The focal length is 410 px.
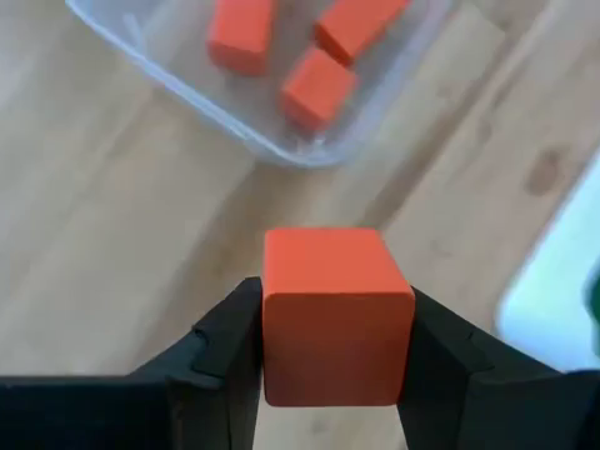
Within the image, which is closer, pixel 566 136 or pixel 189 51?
pixel 189 51

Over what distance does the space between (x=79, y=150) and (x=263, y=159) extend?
0.345ft

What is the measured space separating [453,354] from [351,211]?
18.1 cm

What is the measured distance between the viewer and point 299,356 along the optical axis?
8.3 cm

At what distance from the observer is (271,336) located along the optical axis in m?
0.08

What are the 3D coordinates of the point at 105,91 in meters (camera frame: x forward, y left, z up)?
(0.229, 0.112, 0.077)

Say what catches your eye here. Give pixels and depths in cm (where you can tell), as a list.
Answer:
- orange-red block [334, 330]: 8.1 cm
- clear tray [261, 130]

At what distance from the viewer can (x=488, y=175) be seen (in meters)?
0.26

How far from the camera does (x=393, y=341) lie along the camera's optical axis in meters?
0.08

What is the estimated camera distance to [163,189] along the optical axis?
0.762ft

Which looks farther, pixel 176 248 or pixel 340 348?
pixel 176 248

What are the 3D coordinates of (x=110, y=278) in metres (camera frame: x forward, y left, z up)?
(0.228, 0.109, -0.030)

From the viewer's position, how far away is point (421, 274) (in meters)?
0.25

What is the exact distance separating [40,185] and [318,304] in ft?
0.70

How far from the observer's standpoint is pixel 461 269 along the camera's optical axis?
0.831 ft

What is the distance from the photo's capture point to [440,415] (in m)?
0.07

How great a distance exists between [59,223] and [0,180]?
0.04m

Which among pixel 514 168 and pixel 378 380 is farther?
pixel 514 168
